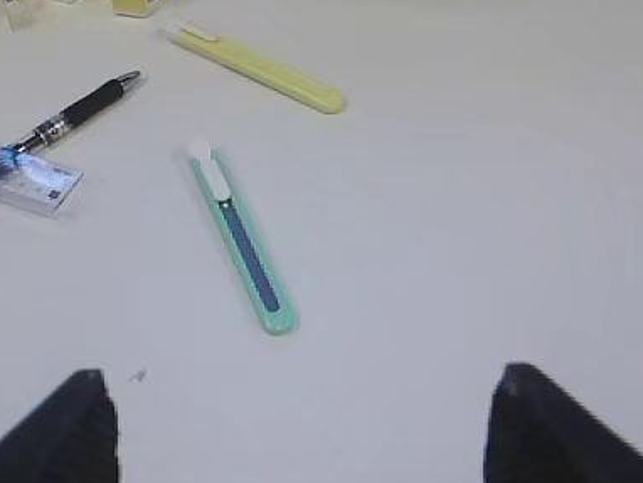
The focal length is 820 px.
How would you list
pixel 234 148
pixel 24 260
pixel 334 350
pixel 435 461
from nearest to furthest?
pixel 435 461 < pixel 334 350 < pixel 24 260 < pixel 234 148

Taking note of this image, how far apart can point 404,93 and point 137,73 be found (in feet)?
0.522

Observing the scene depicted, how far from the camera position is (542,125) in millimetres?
460

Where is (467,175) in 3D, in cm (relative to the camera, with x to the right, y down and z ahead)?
(7.7, -3.5, 43.9)

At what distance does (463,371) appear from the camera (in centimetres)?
37.0

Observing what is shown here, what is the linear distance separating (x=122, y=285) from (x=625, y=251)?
0.246m

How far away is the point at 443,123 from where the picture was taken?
0.463 metres

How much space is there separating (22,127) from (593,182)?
1.042 ft

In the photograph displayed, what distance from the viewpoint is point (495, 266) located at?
0.404 metres

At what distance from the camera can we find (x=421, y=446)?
350 millimetres

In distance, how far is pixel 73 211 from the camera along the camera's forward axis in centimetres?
43.4

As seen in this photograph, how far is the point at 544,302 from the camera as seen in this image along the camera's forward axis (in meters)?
0.390

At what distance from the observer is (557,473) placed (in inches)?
3.66

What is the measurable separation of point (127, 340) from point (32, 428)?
296 mm

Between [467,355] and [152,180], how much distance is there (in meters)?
0.192

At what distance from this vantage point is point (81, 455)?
100 millimetres

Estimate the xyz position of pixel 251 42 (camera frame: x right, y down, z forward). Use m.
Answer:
(-0.044, -0.124, 0.512)

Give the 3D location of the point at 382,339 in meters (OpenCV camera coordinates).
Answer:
(0.028, 0.045, 0.382)

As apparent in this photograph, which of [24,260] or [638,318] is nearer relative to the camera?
[638,318]

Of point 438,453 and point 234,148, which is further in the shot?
point 234,148

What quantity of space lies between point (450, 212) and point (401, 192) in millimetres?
28

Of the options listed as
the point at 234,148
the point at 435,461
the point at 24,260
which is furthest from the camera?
the point at 234,148

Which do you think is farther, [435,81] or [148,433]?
[435,81]
